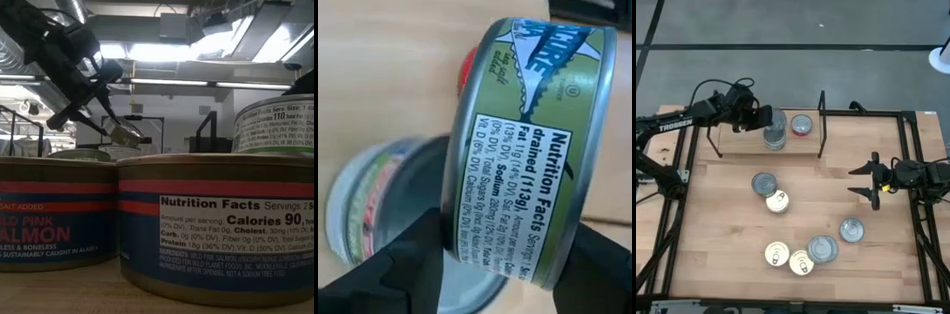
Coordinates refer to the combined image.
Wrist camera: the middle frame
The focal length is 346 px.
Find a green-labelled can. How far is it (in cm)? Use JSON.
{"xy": [531, 154], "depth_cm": 8.2}
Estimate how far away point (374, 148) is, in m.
0.177
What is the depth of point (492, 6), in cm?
24.8
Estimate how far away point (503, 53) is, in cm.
8.6
